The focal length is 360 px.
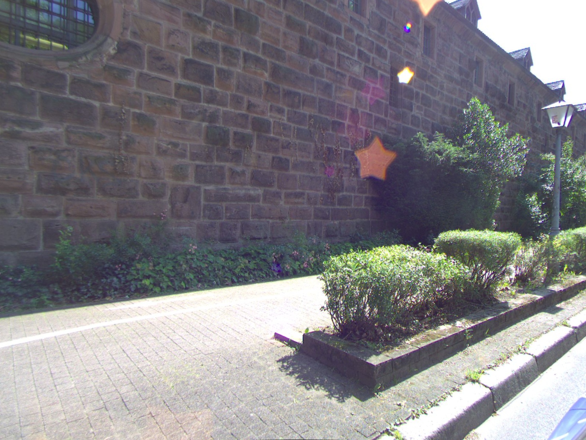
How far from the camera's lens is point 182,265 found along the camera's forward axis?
599cm

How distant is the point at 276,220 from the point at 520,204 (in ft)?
54.9

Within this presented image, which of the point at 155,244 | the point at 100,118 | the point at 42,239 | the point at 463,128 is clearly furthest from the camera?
the point at 463,128

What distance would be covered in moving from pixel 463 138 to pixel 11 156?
12.8 m

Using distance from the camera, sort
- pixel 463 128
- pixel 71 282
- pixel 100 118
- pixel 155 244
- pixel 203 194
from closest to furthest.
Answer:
1. pixel 71 282
2. pixel 100 118
3. pixel 155 244
4. pixel 203 194
5. pixel 463 128

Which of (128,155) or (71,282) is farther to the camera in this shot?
(128,155)

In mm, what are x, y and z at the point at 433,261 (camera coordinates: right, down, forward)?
(1653, 475, 4234)

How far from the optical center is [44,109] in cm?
581

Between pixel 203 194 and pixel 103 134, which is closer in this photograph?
pixel 103 134

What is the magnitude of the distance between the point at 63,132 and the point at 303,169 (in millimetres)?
5237

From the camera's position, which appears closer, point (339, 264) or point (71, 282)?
point (71, 282)

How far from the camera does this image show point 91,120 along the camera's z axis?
627cm

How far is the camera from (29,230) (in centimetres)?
577

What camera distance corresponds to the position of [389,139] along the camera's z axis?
11316mm

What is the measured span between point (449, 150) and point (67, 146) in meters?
9.16

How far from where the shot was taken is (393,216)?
11.6 meters

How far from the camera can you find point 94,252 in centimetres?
541

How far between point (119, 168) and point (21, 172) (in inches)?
54.8

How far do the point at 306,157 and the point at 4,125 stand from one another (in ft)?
19.9

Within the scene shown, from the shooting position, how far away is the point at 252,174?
8.36 metres

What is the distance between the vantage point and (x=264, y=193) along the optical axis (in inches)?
341

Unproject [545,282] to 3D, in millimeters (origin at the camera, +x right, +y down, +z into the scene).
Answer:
(4190, 1002, 5956)

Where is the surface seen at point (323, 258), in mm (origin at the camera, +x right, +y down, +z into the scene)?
(667, 807, 7894)
